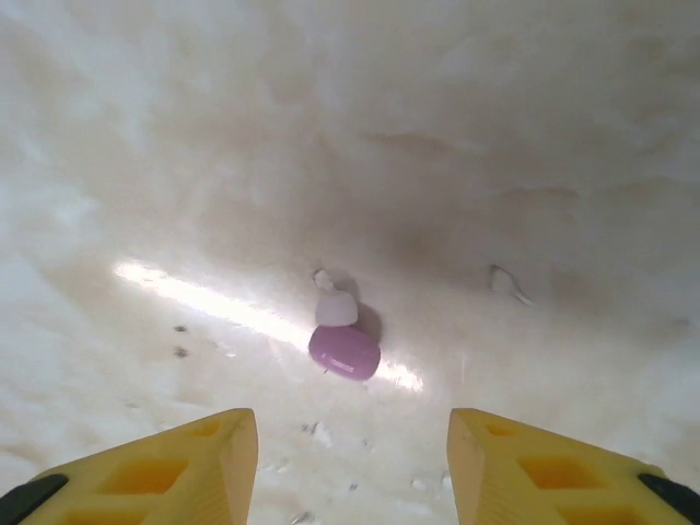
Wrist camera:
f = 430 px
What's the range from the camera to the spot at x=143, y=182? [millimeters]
127 mm.
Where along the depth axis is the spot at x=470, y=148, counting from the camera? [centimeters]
11.5 cm.
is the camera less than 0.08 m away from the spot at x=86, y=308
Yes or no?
No.
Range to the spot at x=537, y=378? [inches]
5.2 in.
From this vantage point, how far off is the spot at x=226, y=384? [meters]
0.144 m.
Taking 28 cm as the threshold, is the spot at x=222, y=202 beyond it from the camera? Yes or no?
No.
